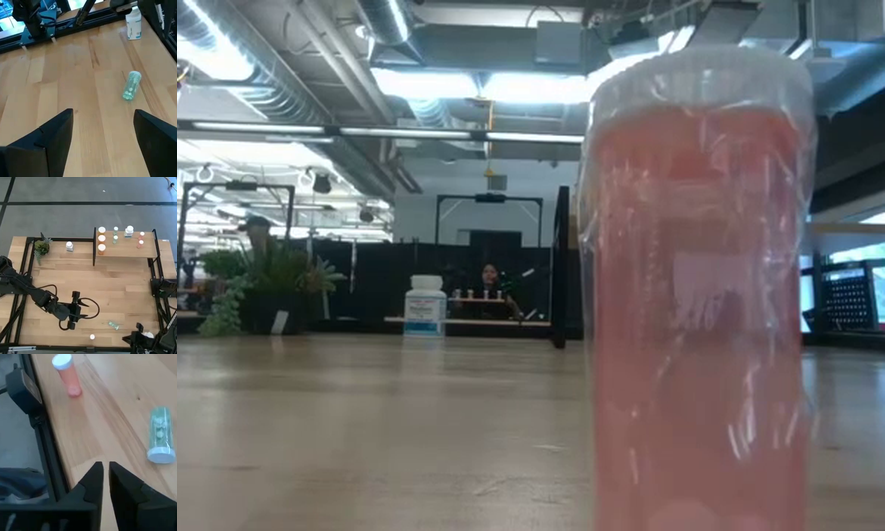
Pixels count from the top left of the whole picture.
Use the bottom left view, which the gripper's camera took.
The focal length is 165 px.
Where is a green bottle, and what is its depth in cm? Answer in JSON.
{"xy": [161, 435], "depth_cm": 17.3}
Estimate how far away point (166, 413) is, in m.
0.191
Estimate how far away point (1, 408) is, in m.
1.270
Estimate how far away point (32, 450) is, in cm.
101.5
